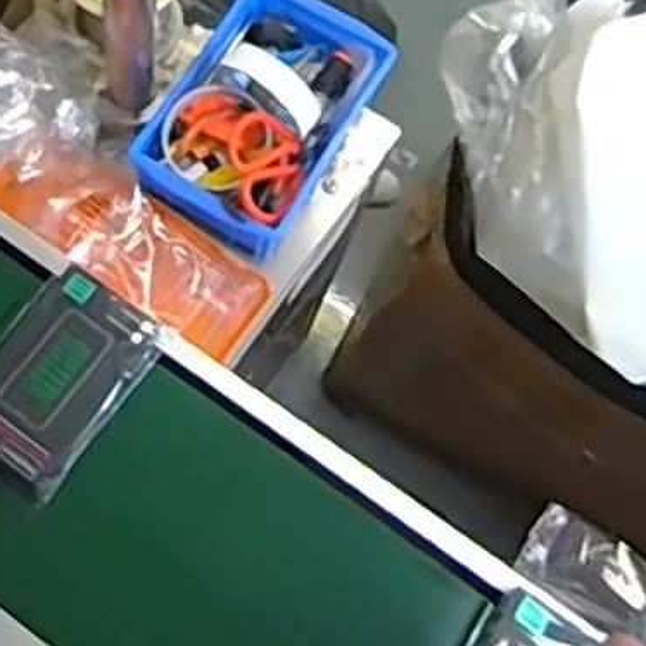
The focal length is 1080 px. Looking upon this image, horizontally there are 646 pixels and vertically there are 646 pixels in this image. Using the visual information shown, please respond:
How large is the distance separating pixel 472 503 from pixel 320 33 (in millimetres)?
712

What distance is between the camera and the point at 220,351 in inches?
31.85

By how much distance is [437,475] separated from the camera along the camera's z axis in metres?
1.420

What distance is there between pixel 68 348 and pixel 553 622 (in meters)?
0.349

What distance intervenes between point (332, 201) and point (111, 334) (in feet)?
0.801

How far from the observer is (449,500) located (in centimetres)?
140.4

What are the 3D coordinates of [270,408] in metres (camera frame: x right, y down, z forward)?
(-0.038, 0.058, 0.751)

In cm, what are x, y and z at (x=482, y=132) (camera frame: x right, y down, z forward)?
(15.1, -18.4, 104.0)

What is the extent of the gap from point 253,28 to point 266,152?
0.117m

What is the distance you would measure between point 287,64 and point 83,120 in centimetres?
17.1

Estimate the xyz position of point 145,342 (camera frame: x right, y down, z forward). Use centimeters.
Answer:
(-11.8, 1.3, 71.2)

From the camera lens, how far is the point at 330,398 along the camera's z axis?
1531mm

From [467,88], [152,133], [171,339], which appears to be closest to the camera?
[171,339]

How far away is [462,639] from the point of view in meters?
0.694

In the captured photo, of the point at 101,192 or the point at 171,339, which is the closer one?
the point at 171,339

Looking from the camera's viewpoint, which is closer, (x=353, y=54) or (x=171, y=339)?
(x=171, y=339)

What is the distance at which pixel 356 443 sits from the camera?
1493 millimetres

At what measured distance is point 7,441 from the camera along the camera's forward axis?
67.3cm

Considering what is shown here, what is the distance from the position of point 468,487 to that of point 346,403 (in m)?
0.217

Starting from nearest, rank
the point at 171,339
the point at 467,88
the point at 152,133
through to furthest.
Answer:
the point at 171,339 → the point at 152,133 → the point at 467,88

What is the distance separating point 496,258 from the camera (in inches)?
41.14

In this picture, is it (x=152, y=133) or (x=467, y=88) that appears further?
(x=467, y=88)

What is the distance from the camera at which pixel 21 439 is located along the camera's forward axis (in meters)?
0.680
